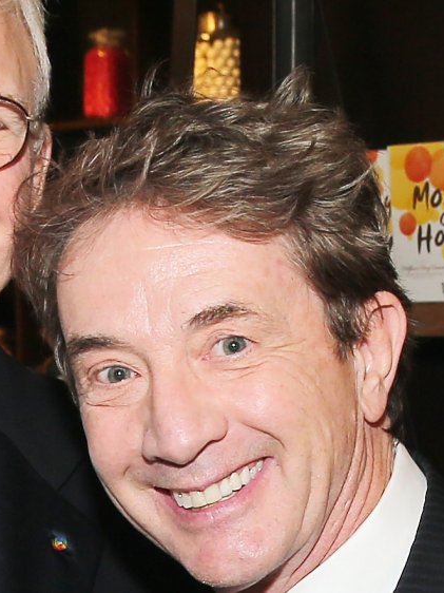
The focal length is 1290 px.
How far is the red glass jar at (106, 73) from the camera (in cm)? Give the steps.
Opposite edges: (106, 27), (106, 119)
Real size: about 31.5 cm
Size in pixels = 119 - 27 = 92 px
Depth = focal length * real size / size in pixels = 1290 * 31.5 / 92 = 441.7 cm
